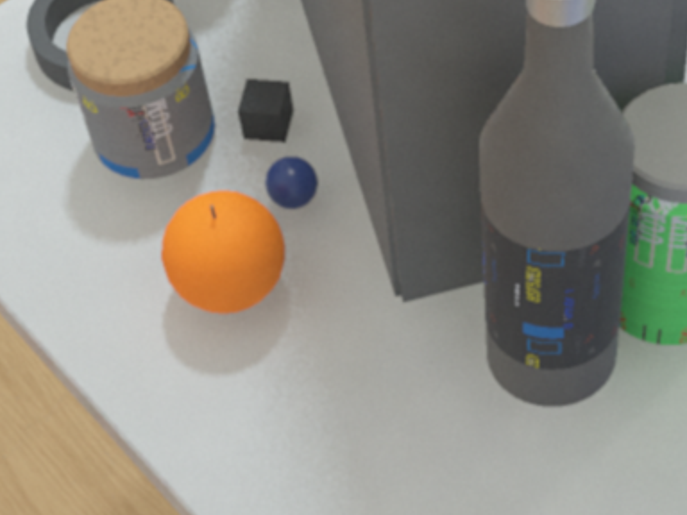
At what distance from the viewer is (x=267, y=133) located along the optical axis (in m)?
1.07

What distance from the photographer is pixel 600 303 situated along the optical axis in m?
0.86

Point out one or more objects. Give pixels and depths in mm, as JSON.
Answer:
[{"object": "cube", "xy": [265, 109], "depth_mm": 1052}, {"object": "jar", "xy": [140, 86], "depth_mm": 993}, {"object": "bottle", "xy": [555, 201], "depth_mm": 786}]

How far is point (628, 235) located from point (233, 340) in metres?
0.25

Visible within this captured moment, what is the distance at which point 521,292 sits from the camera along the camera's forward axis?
85.4cm

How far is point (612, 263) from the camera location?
0.84m

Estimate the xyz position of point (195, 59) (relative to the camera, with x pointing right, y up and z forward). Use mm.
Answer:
(-91, 122, 1019)

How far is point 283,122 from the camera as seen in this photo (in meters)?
1.06

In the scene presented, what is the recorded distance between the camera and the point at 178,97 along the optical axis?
1012 millimetres

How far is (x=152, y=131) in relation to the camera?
1021 mm

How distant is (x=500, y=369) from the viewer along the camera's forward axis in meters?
0.93

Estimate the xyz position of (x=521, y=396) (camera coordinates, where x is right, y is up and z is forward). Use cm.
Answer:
(10.2, -7.9, 93.7)
